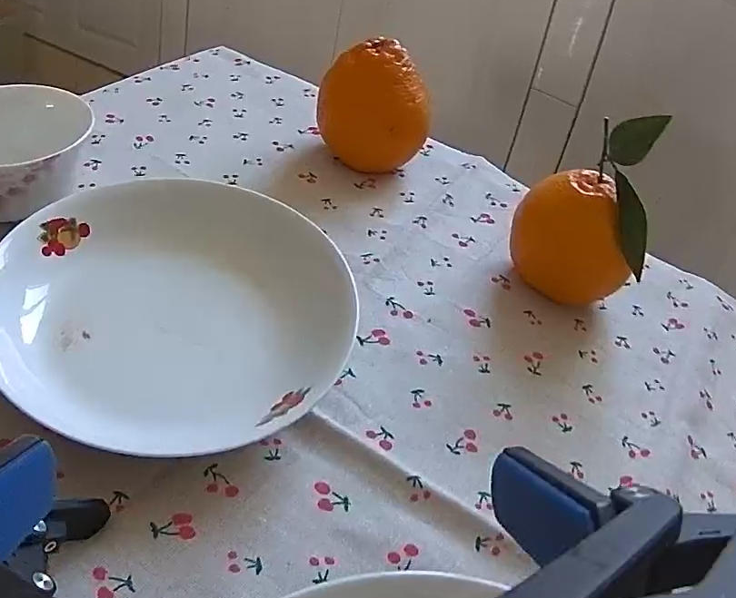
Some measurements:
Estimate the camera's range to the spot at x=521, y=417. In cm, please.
34.2cm.
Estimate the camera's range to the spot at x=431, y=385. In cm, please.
34.5cm.
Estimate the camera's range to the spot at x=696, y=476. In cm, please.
33.5cm.
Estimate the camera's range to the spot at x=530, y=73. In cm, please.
104.0cm.
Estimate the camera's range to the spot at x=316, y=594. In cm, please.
20.9cm.
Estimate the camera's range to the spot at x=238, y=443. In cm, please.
25.8cm.
